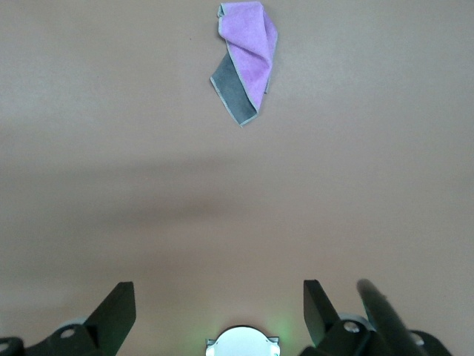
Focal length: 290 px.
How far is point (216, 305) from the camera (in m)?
0.708
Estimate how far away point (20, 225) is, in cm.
66.7
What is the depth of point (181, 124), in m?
0.608
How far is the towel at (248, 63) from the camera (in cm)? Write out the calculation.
Physical size ~ 10.2 cm
Edge pixels: (222, 60), (272, 66)
Size in pixels = sqrt((272 - 222)**2 + (66 - 60)**2) = 50 px
Distance = focal length * physical size / size in pixels = 290 * 10.2 / 50 = 59.2 cm
